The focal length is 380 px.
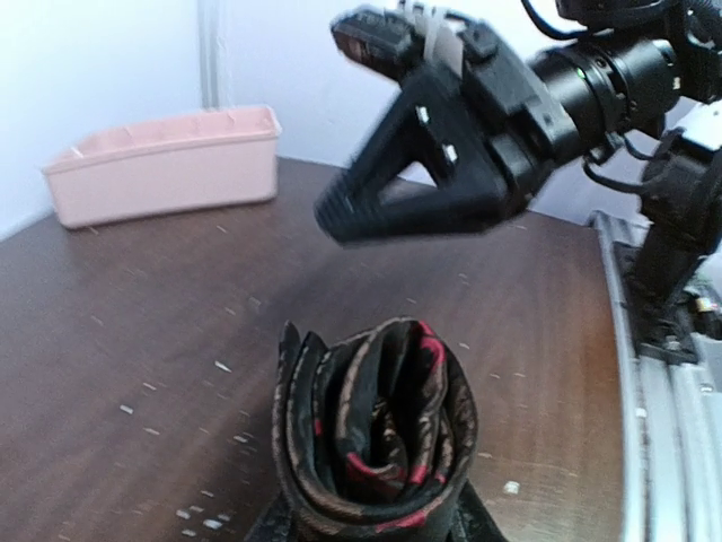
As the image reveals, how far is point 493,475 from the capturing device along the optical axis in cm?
17.0

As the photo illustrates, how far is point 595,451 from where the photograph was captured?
7.04 inches

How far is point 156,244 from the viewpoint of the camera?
0.344 metres

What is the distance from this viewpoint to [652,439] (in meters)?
0.181

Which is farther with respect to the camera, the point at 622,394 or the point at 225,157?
the point at 225,157

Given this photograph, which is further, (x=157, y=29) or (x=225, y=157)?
(x=157, y=29)

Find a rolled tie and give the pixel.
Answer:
(372, 436)

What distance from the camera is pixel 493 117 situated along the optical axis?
13.1cm

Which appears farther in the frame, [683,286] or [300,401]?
[683,286]

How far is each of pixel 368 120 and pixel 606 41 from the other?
0.482 m

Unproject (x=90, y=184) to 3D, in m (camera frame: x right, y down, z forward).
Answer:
(-0.321, -0.111, 0.343)

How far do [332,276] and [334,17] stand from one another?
469 millimetres

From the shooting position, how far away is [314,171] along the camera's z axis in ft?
1.793

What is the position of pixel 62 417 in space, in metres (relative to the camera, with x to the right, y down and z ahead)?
(-0.189, 0.082, 0.168)

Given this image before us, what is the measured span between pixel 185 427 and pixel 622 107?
276mm

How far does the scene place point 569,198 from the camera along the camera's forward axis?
50.9 centimetres

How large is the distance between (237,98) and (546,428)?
29.50 inches

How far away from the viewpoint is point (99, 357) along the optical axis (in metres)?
0.213
